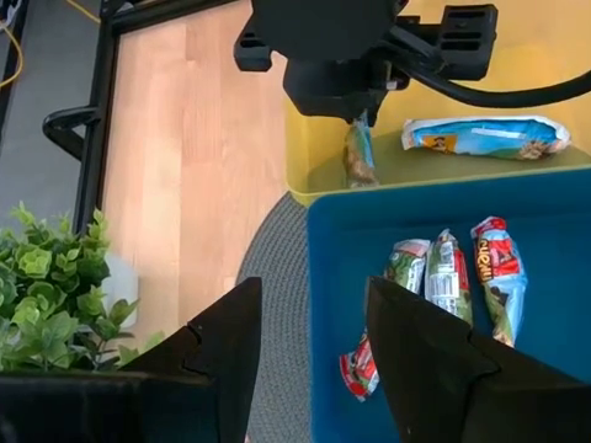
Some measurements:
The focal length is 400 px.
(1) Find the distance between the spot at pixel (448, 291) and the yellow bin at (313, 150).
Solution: About 18.9 cm.
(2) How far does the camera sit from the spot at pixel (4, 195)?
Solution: About 171.6 cm.
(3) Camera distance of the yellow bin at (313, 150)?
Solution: About 40.9 cm.
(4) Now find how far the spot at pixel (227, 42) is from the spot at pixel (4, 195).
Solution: About 174.1 cm.
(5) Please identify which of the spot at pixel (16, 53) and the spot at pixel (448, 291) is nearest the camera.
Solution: The spot at pixel (448, 291).
